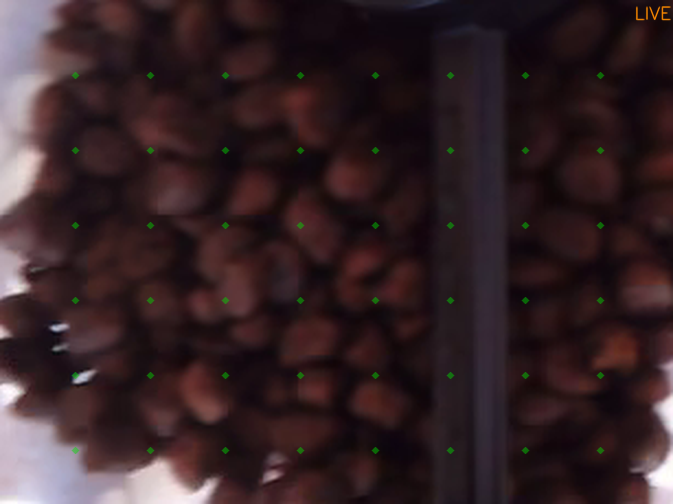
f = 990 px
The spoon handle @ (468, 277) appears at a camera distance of 12 centimetres.
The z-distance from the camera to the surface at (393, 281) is 14 centimetres.
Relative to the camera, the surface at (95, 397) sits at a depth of 15 centimetres.
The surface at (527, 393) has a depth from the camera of 14 centimetres.
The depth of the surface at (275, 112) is 14 centimetres.
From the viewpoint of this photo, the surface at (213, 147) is 14 centimetres away.
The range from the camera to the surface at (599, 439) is 13 centimetres.
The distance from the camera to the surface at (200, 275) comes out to 15 centimetres.
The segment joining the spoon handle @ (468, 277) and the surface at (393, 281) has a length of 2 centimetres.
